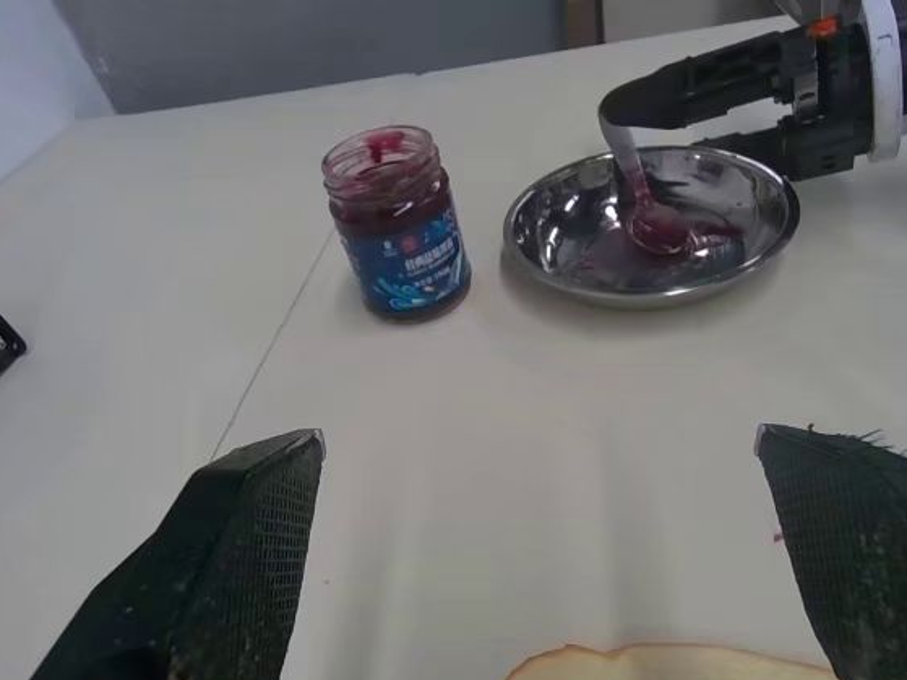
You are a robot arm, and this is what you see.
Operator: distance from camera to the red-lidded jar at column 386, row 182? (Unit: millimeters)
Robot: Depth: 272 mm.
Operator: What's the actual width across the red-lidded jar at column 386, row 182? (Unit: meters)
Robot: Roughly 0.053 m.
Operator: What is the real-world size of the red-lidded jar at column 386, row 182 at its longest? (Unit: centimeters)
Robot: Probably 8.9 cm.
